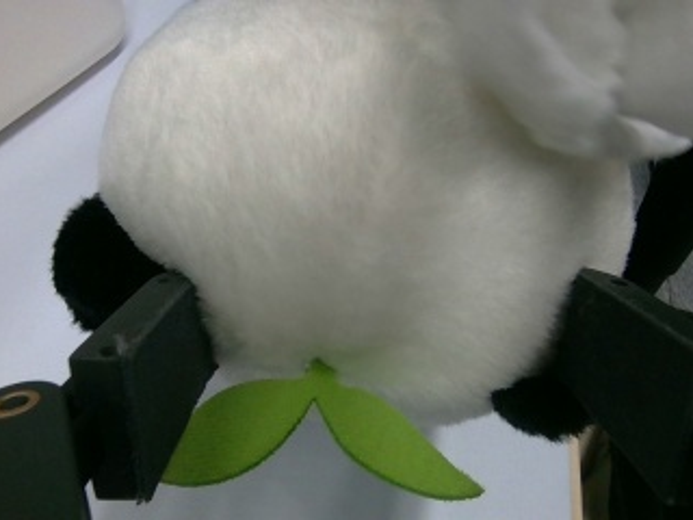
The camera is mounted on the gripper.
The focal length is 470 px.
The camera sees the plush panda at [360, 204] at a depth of 9 centimetres.
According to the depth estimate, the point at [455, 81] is 9 centimetres from the camera.
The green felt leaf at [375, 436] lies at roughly 8 centimetres from the camera.
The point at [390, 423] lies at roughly 9 centimetres from the camera.
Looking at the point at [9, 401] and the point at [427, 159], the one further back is the point at [427, 159].
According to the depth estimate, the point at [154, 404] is 7 centimetres from the camera.
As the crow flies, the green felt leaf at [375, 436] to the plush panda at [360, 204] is 4 centimetres.
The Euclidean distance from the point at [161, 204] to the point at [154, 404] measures 3 centimetres.
